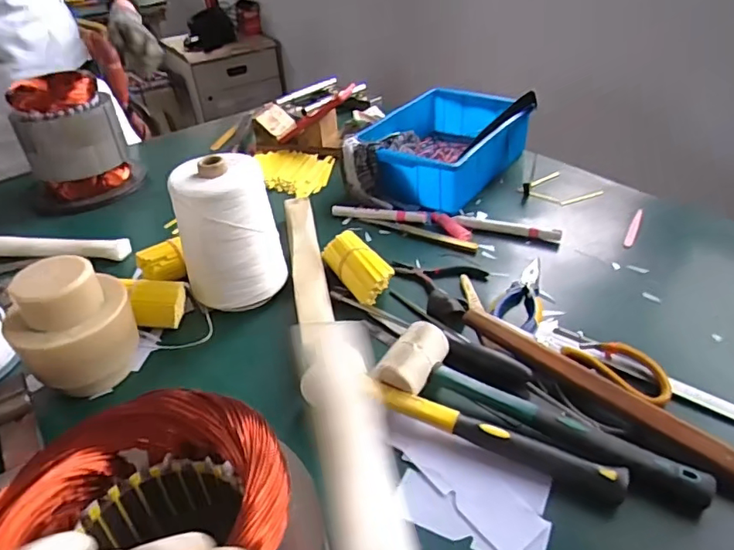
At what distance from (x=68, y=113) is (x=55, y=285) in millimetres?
492

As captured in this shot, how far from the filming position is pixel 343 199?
868mm

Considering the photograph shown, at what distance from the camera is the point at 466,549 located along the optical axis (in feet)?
1.345

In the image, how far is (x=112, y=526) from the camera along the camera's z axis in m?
0.302

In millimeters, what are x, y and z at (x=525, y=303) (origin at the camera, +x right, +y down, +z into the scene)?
(185, 34, 636)

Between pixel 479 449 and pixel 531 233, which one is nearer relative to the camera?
pixel 479 449

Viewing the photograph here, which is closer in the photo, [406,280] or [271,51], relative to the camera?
[406,280]

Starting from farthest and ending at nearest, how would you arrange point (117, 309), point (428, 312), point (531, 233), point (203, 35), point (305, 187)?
point (203, 35)
point (305, 187)
point (531, 233)
point (428, 312)
point (117, 309)

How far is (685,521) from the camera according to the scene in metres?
0.423

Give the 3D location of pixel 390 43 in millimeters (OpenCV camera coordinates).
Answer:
(97, -969, 2285)

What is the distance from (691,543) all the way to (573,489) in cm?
9.1

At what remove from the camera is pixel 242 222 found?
59.9cm

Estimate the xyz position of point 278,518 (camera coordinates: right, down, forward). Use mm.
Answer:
(-40, 112, 251)

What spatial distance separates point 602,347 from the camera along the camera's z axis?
55.0cm

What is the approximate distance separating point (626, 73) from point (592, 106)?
0.123 meters

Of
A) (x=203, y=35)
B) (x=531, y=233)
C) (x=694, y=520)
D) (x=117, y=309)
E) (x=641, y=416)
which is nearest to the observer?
(x=694, y=520)

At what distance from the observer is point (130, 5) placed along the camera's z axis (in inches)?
41.23

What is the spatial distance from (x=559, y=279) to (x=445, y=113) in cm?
45.8

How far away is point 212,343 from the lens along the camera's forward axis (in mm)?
611

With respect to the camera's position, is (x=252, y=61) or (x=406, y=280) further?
(x=252, y=61)

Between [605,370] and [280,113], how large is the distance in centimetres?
80.2

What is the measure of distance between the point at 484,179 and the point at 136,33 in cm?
64.9

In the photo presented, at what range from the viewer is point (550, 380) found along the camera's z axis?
53.0 centimetres
